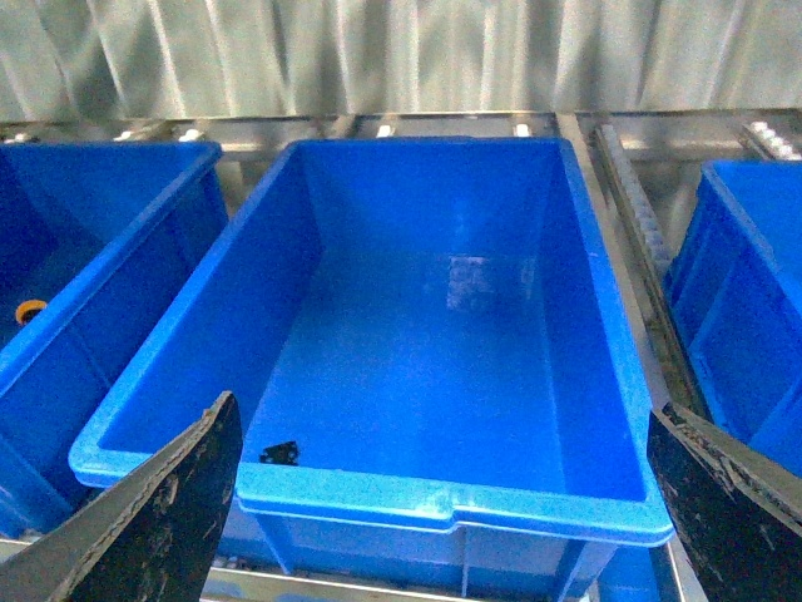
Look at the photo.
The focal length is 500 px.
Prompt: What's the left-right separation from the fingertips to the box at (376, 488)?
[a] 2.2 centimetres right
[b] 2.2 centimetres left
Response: b

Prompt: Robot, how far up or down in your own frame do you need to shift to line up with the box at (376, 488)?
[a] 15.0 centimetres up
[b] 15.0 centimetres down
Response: b

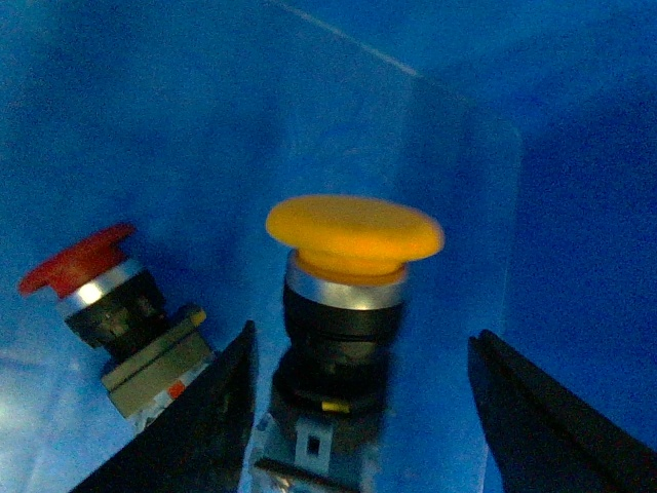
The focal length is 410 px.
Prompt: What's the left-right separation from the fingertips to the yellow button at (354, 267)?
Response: 0.2 centimetres left

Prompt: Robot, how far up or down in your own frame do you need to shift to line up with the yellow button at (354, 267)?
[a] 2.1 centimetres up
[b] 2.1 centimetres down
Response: a

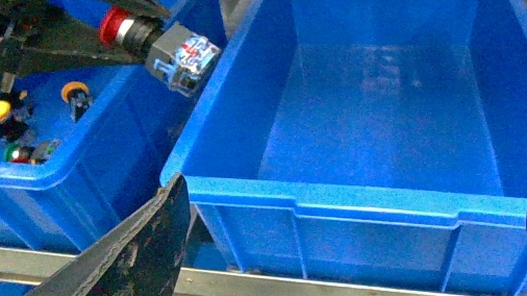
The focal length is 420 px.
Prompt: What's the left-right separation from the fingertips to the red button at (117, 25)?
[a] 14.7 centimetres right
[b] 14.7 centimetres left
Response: b

